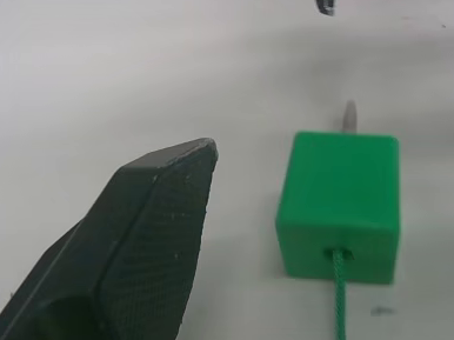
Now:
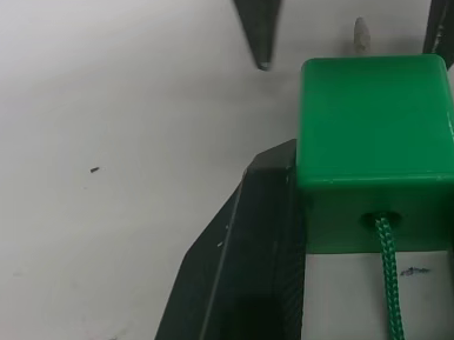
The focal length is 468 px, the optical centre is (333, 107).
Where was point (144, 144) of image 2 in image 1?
hidden
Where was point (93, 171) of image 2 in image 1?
hidden
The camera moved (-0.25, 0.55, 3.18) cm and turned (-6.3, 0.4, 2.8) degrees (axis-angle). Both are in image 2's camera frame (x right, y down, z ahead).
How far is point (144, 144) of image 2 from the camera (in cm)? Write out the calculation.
Same point in image 1: hidden, so can't triangulate
Depth ≈ 11.4 cm
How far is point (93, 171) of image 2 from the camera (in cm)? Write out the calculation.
Same point in image 1: hidden, so can't triangulate
Depth ≈ 11.0 cm
